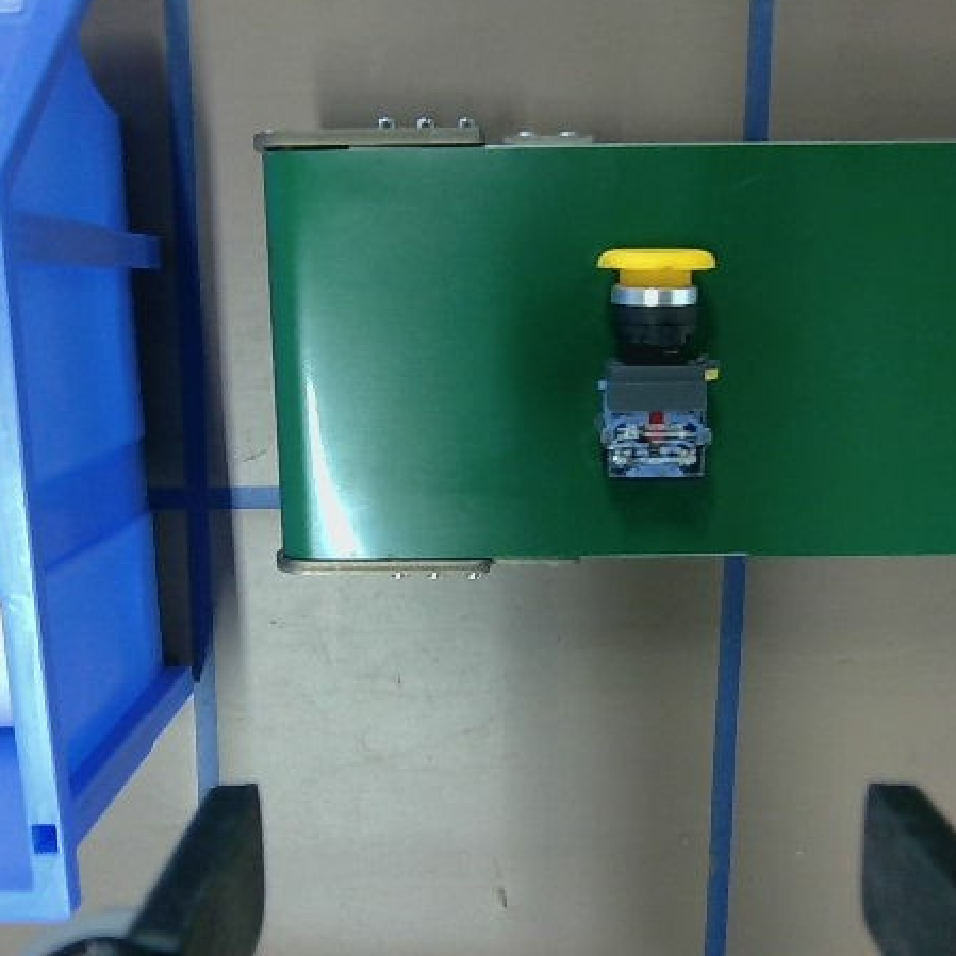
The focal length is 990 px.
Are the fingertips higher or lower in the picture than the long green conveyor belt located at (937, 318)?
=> In the picture, the fingertips appear lower than the long green conveyor belt located at (937, 318).
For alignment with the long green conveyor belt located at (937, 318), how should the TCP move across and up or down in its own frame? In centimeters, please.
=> The gripper should go 14.6 cm right and 8.2 cm up.
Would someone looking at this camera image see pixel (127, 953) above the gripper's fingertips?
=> No.
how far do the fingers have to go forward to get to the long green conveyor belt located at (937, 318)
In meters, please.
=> 0.210 m along the approach axis.
